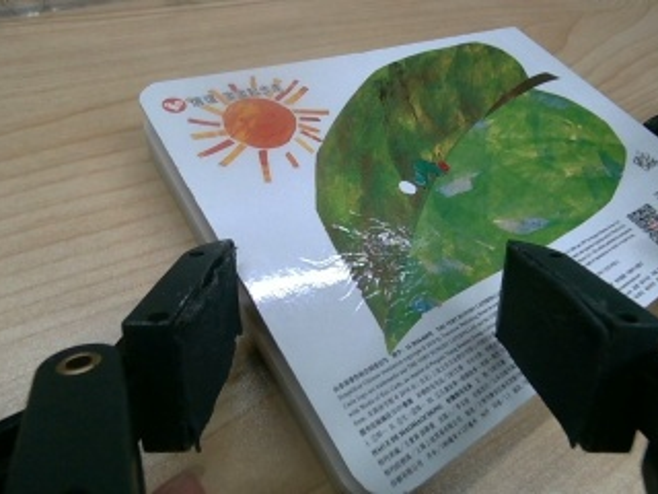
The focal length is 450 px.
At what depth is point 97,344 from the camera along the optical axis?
0.066m

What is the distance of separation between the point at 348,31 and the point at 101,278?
16.1cm

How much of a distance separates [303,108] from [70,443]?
121 millimetres

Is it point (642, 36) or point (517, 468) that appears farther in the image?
point (642, 36)

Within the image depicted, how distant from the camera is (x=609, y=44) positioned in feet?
0.853

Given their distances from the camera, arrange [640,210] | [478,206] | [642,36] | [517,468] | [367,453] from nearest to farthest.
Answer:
[367,453] → [517,468] → [478,206] → [640,210] → [642,36]

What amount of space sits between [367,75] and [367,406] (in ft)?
0.407

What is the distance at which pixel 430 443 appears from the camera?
0.085m

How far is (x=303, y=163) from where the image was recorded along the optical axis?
0.127 meters

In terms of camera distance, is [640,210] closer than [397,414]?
No

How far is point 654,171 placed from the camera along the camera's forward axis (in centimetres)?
16.4

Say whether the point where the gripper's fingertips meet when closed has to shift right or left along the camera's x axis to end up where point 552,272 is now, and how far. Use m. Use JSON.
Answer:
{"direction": "right", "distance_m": 0.030}

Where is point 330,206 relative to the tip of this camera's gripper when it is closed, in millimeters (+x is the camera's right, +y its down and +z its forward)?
(-9, -18, 3)

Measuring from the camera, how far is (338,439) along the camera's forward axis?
0.083m

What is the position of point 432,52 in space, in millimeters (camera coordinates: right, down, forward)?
(42, -79, 182)

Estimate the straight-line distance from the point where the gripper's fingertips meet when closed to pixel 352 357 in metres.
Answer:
0.027

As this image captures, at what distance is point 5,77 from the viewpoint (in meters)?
0.151

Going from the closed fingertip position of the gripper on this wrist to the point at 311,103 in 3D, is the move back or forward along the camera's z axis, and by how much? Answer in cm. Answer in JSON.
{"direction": "forward", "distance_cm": 3.6}

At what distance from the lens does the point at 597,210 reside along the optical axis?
0.141m

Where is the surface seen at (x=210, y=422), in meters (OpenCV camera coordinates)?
(-0.027, 0.041, 0.103)

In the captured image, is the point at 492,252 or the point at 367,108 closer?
the point at 492,252

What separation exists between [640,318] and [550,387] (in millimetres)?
21

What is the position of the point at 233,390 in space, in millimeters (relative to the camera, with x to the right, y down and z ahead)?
(-23, 34, 107)

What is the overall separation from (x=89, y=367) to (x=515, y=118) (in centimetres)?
15.9

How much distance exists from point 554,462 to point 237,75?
0.488 ft

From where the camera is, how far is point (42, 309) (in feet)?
0.359

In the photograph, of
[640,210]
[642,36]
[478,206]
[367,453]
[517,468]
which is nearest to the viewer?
[367,453]
